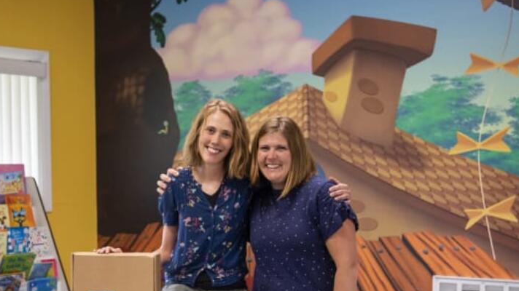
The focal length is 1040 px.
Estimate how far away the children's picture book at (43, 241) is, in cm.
514.1
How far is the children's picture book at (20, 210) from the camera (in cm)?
507.0
